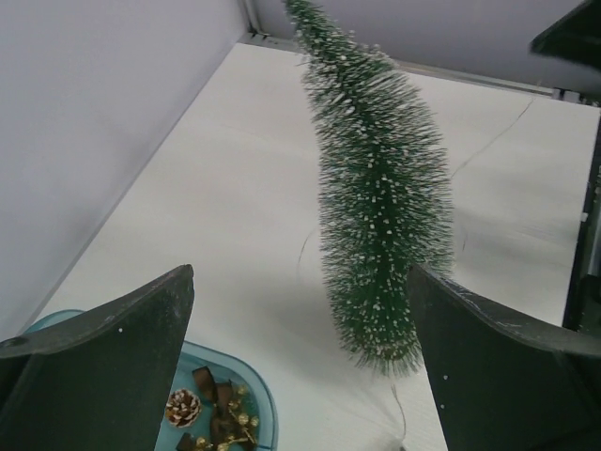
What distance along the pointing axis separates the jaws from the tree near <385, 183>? Along where the gripper points, the separation between its tips and the tree near <385, 183> is 10.9 cm.
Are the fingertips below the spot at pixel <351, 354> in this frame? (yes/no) No.
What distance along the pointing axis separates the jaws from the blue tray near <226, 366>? Along where the gripper points, the separation between its tips and the blue tray near <226, 366> is 6.3 cm.
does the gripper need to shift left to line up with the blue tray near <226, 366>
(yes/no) Yes.
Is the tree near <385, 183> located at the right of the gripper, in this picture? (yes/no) Yes.
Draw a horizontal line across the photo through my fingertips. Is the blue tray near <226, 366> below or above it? In the photo, the blue tray near <226, 366> is below the fingertips.
